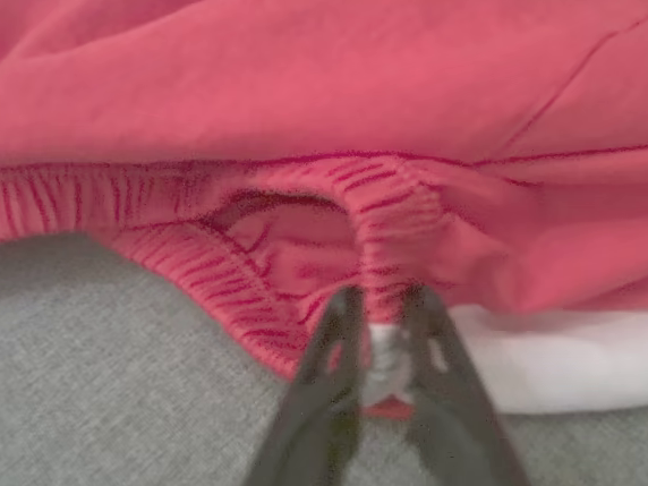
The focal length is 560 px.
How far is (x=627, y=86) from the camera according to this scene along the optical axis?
10.4 centimetres

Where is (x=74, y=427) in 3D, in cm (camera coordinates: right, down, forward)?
(-5.4, 4.0, 12.4)

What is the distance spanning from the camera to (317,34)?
0.387 ft

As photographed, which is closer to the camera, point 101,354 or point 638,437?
point 638,437

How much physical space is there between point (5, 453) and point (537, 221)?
12.4 cm

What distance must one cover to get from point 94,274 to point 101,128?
0.05 m

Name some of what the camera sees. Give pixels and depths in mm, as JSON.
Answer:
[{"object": "waistband", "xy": [110, 198], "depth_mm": 138}]

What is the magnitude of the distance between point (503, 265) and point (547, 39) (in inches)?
1.86

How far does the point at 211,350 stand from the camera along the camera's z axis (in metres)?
0.13

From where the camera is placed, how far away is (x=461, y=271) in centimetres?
10.7

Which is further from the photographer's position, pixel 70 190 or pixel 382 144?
pixel 70 190

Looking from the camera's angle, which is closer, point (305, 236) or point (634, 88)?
point (634, 88)

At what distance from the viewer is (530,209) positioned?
113 millimetres

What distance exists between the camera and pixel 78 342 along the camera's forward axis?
0.14 meters

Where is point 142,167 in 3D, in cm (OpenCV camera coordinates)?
(-4.2, -1.8, 13.4)

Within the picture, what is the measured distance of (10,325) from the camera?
0.15 meters

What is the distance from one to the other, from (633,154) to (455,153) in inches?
1.43

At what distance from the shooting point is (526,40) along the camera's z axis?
0.365 ft
